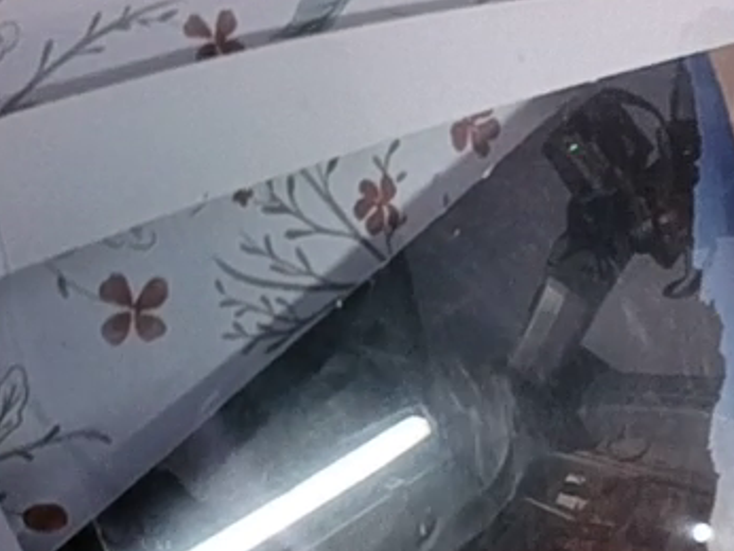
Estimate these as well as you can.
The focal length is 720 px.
Camera distance of pixel [293, 85]?

around 5.5 inches

Camera distance of pixel [605, 429]?

around 7.8 inches

Camera distance of pixel [650, 202]?

around 8.2 inches

Camera distance of pixel [495, 255]?

around 6.7 inches

Camera distance of pixel [236, 49]?

around 5.4 inches

Camera distance of pixel [266, 363]?

around 5.6 inches

Can you tell how far pixel [618, 350] is from the camera?

around 7.9 inches

How much is the distance from pixel [236, 49] to pixel [650, 202]?

around 5.3 inches

